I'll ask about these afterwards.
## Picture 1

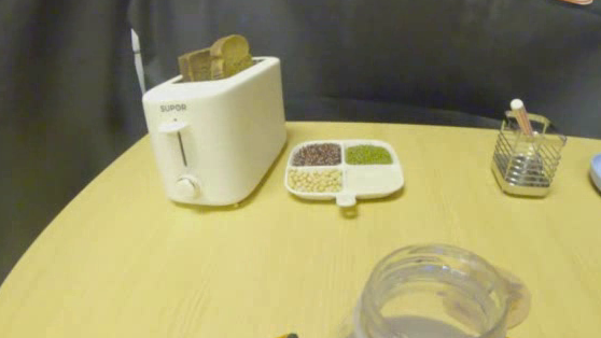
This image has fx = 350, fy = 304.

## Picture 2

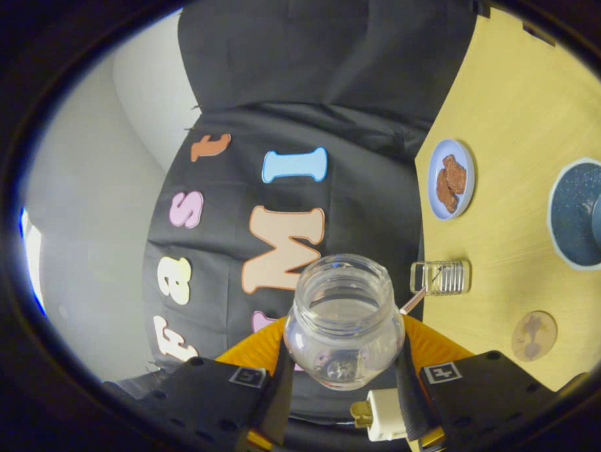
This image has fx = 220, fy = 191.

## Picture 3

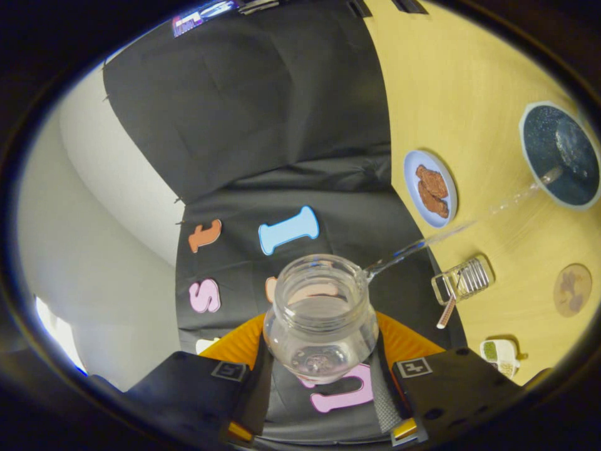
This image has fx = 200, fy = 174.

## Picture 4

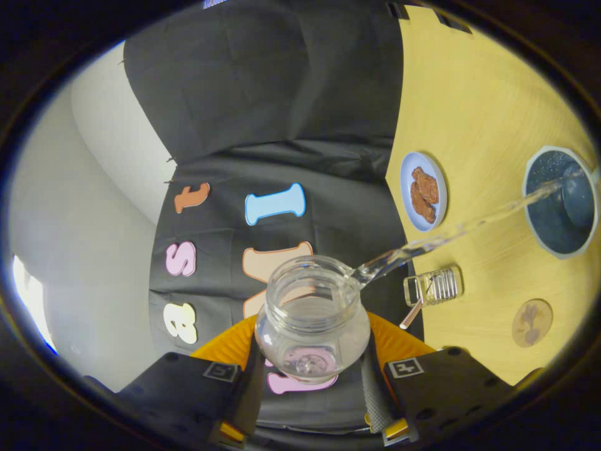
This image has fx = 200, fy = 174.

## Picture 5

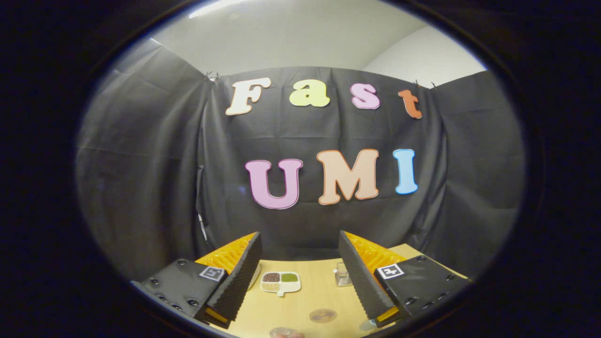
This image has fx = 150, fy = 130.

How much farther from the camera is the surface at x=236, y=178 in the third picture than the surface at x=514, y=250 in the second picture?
123.6 cm
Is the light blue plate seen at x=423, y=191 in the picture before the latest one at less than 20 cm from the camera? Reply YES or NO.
NO
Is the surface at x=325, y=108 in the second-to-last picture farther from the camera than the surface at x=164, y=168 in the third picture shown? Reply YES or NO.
NO
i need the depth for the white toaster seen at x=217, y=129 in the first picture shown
38.4 cm
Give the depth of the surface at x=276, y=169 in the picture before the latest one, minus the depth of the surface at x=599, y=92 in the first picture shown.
46.5 cm
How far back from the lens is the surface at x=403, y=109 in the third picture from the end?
40.5 cm
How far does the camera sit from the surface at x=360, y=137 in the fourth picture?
100.6 cm
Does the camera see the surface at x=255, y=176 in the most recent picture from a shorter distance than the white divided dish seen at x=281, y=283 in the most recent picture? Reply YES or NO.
NO
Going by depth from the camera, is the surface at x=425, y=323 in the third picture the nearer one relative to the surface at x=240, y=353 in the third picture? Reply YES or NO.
NO
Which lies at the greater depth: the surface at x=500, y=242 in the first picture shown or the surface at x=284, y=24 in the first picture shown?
the surface at x=284, y=24 in the first picture shown
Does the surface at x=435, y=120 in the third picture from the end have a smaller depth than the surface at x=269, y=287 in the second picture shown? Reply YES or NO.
YES
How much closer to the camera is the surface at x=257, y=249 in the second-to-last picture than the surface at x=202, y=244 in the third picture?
43.0 cm
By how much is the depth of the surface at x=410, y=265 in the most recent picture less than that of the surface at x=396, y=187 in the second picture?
69.1 cm
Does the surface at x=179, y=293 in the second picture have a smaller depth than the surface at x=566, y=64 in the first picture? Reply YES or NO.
NO
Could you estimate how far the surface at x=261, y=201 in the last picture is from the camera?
75.7 cm
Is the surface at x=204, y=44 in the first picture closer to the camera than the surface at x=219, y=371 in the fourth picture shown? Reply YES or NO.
NO
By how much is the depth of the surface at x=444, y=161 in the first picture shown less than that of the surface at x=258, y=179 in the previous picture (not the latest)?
60.9 cm
